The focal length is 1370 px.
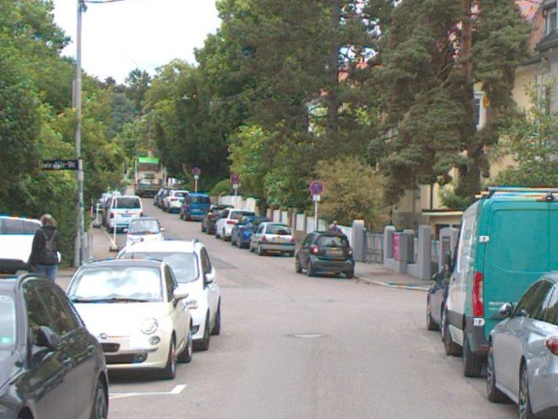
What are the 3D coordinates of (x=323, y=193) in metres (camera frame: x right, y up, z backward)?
(1.93, 0.65, -58.78)

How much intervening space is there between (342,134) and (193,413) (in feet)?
179

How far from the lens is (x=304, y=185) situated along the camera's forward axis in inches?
2715

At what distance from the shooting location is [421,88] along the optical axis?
50.8 meters

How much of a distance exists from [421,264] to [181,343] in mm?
30362

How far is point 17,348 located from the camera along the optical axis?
8.94 metres

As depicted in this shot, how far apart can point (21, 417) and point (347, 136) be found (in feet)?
198

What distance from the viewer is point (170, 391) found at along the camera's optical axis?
16.4m

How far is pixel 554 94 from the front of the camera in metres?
44.1

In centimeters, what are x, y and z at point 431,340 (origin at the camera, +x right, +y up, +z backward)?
(275, -224, -2455)

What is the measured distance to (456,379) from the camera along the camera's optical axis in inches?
700

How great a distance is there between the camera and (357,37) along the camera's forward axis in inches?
2572

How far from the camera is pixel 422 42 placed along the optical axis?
46.8 meters

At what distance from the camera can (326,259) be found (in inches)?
1914

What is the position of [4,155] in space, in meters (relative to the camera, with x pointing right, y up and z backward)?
(-4.92, 0.93, -25.30)

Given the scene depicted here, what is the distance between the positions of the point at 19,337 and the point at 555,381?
15.0 feet
